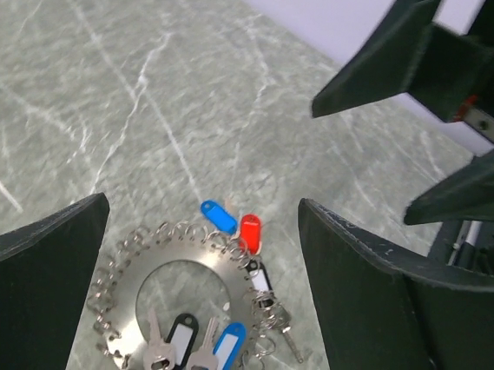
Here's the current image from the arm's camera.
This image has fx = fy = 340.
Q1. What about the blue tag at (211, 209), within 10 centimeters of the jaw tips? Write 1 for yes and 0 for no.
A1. 0

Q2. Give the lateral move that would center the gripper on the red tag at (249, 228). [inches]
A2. 1.6 inches to the right

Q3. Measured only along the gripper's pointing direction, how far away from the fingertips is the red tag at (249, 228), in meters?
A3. about 0.098 meters

